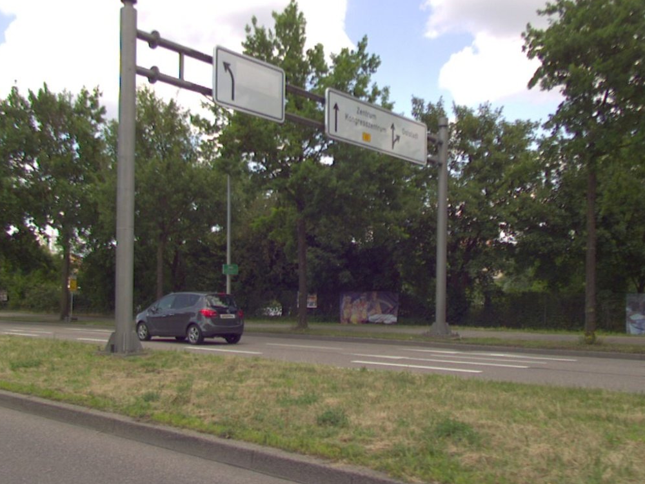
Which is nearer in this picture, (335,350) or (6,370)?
(6,370)

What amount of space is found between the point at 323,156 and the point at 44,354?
12.2 meters

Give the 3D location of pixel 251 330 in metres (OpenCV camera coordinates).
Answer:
(-2.08, 2.51, 18.60)

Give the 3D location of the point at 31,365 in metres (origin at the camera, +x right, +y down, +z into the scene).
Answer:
(-4.83, 1.99, 10.45)

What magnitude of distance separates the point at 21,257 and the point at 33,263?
1.33 metres

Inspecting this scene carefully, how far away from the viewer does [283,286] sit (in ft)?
121

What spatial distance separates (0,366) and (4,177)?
2751cm

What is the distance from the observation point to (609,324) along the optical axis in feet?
91.6

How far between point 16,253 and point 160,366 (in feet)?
118

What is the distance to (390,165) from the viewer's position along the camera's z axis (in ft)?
75.1

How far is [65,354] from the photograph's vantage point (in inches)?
527

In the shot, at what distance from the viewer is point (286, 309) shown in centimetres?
3611

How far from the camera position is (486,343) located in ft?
67.7

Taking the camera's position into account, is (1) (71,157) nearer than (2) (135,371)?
No

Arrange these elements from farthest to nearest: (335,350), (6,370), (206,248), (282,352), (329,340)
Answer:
1. (206,248)
2. (329,340)
3. (335,350)
4. (282,352)
5. (6,370)

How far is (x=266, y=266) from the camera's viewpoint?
34482 millimetres

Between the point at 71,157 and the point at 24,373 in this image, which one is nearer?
the point at 24,373

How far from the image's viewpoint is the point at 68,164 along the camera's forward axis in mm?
35053

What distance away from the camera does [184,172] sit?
2988 cm

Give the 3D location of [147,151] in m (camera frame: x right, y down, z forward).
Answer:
(-8.93, -4.42, 32.71)

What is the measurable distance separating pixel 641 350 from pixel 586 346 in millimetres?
1541

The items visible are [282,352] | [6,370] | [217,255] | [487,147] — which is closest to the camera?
[6,370]

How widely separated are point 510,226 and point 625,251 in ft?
15.2
